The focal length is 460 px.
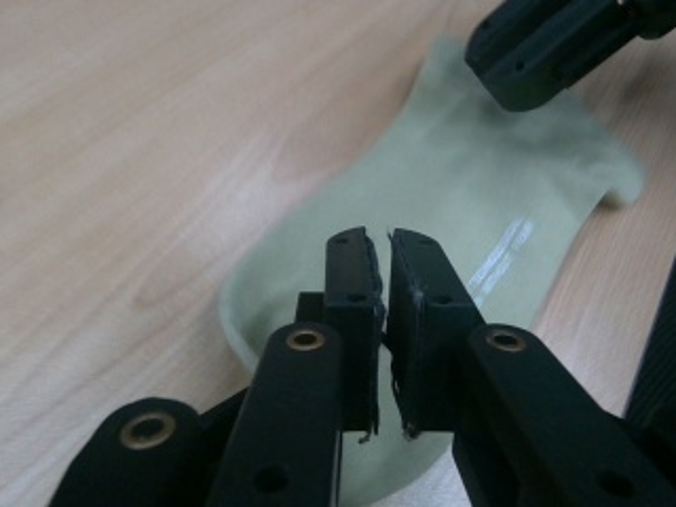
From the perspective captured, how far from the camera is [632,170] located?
6.79 inches

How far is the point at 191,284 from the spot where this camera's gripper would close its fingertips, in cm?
5.4

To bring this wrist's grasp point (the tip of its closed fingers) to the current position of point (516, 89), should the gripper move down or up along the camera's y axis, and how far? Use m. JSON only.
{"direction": "up", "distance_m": 0.057}

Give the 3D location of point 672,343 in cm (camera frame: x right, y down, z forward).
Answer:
(12.7, 3.4, 17.4)

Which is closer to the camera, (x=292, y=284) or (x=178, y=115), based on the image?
(x=292, y=284)

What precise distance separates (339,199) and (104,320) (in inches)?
3.06

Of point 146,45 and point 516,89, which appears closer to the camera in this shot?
point 516,89

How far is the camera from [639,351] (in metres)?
0.139

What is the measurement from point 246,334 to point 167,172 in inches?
2.53

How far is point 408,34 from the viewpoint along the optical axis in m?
0.208

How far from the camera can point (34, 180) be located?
0.457 feet

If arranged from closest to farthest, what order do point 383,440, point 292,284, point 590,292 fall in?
point 383,440
point 292,284
point 590,292

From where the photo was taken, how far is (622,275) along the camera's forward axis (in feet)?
0.503

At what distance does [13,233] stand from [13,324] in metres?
0.029

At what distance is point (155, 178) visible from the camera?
146 millimetres

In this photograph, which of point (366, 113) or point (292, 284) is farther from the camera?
point (366, 113)

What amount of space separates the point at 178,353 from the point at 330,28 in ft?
0.513

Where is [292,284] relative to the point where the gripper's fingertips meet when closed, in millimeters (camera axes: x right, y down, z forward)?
(-22, 2, 13)

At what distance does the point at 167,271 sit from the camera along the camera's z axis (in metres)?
0.130

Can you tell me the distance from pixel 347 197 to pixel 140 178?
6.7 centimetres

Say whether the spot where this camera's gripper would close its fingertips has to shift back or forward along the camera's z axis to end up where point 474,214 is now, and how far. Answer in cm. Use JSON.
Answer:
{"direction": "forward", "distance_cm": 4.0}

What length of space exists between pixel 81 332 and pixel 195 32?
132 millimetres

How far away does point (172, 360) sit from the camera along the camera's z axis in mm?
117

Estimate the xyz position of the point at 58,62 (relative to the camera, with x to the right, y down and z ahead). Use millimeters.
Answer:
(-104, -71, 167)

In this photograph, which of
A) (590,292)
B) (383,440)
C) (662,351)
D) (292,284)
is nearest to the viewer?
(383,440)

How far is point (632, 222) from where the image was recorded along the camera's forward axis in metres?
0.167

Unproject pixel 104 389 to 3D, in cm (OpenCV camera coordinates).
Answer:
(-5.7, 3.3, 11.1)
